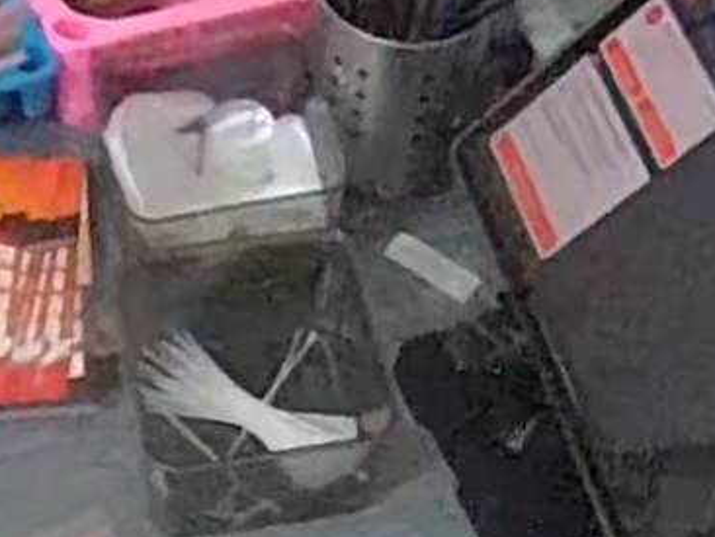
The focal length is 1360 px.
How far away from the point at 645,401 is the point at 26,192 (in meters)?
0.342

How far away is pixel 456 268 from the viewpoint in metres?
0.746

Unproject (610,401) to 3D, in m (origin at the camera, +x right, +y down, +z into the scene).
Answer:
(0.111, 0.059, 0.605)

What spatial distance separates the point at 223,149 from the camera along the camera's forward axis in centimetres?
75.0

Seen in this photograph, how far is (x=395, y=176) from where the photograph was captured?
2.456ft

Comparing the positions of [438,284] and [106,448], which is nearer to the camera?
[106,448]

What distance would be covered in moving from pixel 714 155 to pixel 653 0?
0.080m

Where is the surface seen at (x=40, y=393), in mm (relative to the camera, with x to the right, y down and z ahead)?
(-155, 61, 656)

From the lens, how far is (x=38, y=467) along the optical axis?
64.3 cm

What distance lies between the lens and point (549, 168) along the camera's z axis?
650 mm

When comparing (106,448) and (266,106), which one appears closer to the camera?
(106,448)

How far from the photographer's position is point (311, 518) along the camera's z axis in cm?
64.1

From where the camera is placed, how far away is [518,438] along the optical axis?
2.194ft

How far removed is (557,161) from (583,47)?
55 millimetres

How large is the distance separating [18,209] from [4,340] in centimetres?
8.5

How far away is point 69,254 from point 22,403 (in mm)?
88

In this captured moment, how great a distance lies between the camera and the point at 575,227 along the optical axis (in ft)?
2.072

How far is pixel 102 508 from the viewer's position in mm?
633

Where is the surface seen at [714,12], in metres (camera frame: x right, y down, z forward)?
(0.153, -0.110, 0.603)

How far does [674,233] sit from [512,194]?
0.093m
